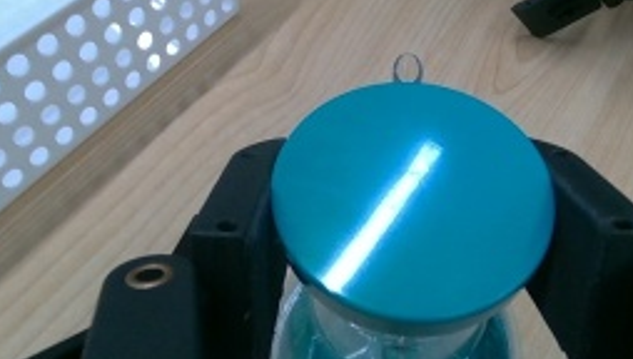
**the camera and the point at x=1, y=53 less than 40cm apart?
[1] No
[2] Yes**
2

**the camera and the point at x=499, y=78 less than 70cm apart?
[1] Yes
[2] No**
1

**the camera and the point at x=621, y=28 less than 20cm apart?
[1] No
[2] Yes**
1

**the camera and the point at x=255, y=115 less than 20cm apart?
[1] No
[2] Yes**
1

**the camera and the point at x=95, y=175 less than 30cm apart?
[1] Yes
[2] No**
1

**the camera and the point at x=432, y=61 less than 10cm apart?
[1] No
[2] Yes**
1

